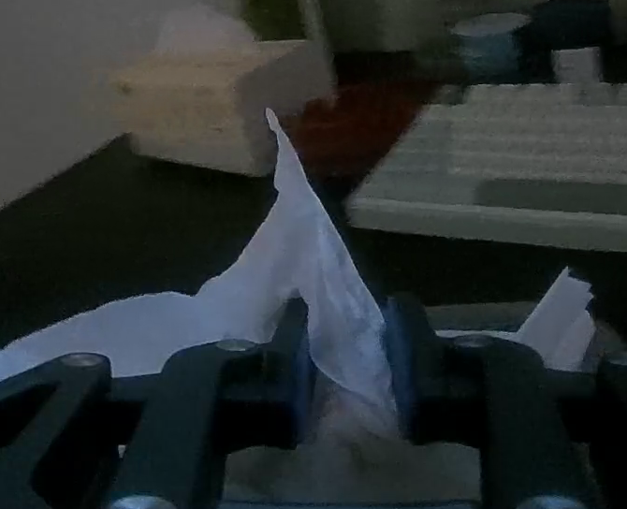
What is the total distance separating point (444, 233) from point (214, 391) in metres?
0.278

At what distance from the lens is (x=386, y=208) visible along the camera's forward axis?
0.369 m

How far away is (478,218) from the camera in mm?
338

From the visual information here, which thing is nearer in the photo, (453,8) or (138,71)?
(138,71)

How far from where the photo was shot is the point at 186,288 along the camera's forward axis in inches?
14.99

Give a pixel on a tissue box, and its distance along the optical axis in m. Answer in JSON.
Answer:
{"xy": [221, 99], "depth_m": 0.455}

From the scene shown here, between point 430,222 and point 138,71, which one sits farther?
point 138,71

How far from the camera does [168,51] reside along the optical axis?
53.4cm

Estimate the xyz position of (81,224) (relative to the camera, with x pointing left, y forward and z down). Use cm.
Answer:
(16.4, 48.1, -1.8)

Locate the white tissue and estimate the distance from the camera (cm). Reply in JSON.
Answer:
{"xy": [324, 268], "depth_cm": 14.7}

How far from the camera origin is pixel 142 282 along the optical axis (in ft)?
1.297

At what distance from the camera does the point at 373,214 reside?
0.374 m

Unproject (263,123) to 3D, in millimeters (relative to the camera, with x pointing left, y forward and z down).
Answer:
(34, 467, -88)

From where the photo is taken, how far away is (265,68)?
458 mm

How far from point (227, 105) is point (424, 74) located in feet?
0.669

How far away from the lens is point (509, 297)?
0.992 feet

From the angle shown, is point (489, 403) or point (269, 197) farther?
point (269, 197)

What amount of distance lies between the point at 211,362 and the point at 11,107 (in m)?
0.993

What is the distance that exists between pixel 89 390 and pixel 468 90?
0.386 meters
